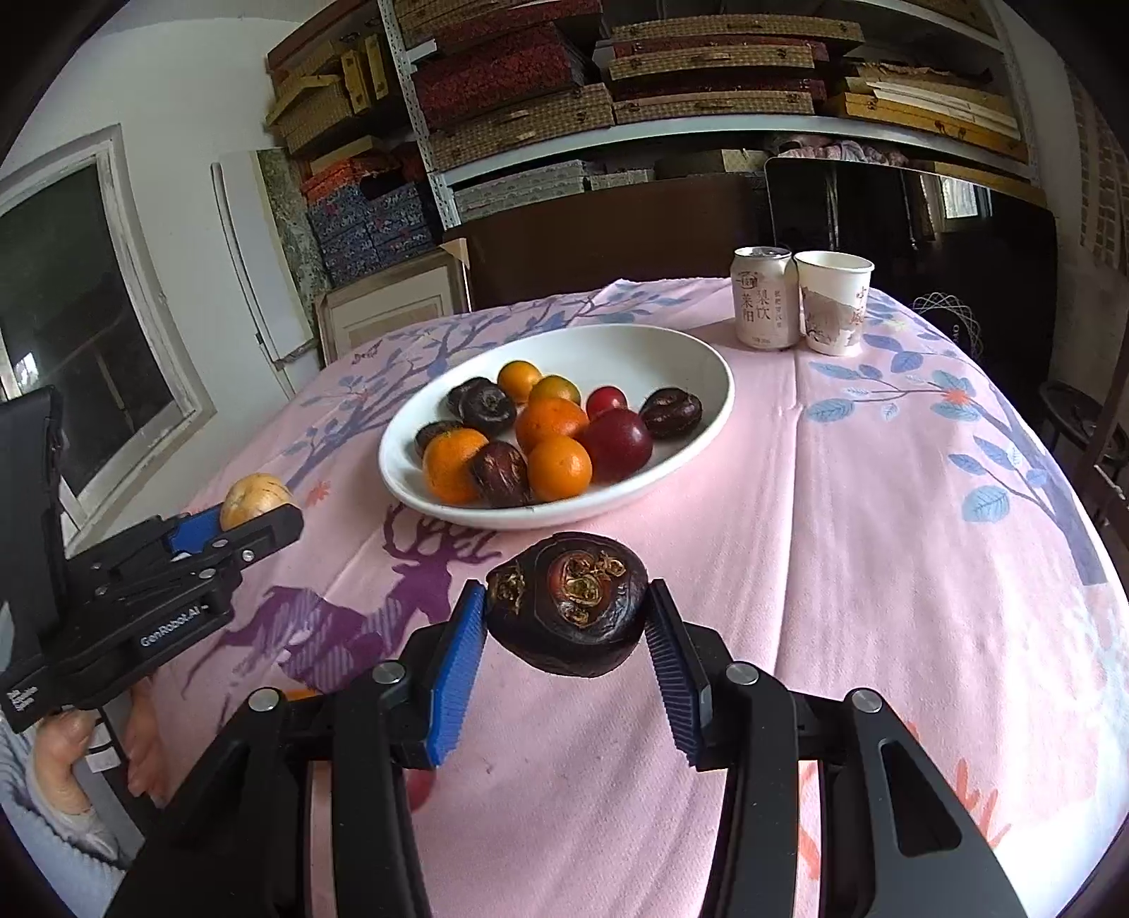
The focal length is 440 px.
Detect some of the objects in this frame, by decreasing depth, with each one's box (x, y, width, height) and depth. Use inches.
- blue patterned box: [308, 184, 64, 59], 46.7 in
- white oval plate: [379, 324, 355, 206], 14.2 in
- orange fruit: [497, 360, 45, 44], 13.3 in
- orange fruit: [529, 374, 52, 31], 11.8 in
- red cherry tomato: [586, 386, 42, 33], 11.3 in
- white paper cup: [795, 251, 79, 105], 11.0 in
- orange fruit: [514, 398, 74, 58], 10.1 in
- orange fruit: [423, 428, 65, 76], 9.7 in
- orange fruit: [528, 435, 65, 66], 8.9 in

